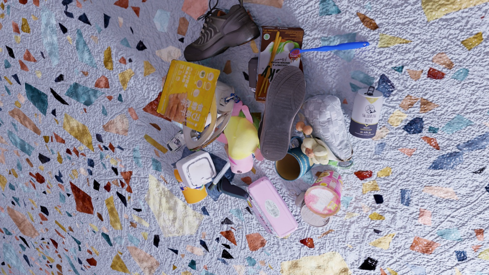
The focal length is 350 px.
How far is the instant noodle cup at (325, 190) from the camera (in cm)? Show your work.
Opposite edges: (324, 170), (324, 217)
Real span ≈ 12.7 cm
Span in the image = 217 - 170 = 47 px
Distance = focal length · real span / span in the image = 350 · 12.7 / 47 = 94.6 cm
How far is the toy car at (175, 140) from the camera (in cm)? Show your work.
Opposite edges: (168, 148), (183, 134)
Real span ≈ 7.2 cm
Span in the image = √((183 - 168)² + (148 - 134)²) = 21 px
Distance = focal length · real span / span in the image = 350 · 7.2 / 21 = 120.0 cm
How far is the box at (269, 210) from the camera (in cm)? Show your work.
Opposite edges: (253, 182), (286, 236)
Real span ≈ 20.3 cm
Span in the image = √((286 - 253)² + (236 - 182)²) = 63 px
Distance = focal length · real span / span in the image = 350 · 20.3 / 63 = 112.8 cm
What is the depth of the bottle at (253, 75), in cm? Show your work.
Opposite edges: (256, 56), (255, 95)
Real span ≈ 10.4 cm
Span in the image = √((256 - 255)² + (95 - 56)²) = 39 px
Distance = focal length · real span / span in the image = 350 · 10.4 / 39 = 93.3 cm
